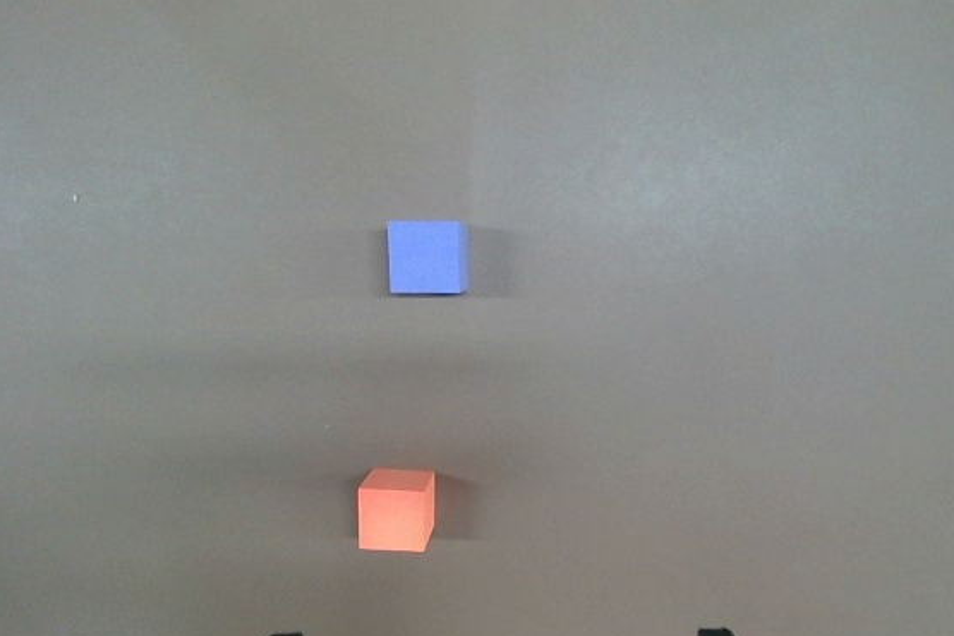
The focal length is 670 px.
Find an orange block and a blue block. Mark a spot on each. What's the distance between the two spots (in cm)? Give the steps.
Orange block: at (395, 499), depth ≈ 60.9 cm
Blue block: at (429, 251), depth ≈ 56.0 cm
Difference across the image ≈ 22.1 cm
Depth difference = 60.9 - 56.0 = 4.9 cm
Straight-line distance = sqrt(difference across the image^2 + depth difference^2) = sqrt(22.1^2 + 4.9^2) = 22.6 cm
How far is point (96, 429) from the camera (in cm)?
66.4
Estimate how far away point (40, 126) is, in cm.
60.2
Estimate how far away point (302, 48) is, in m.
0.582
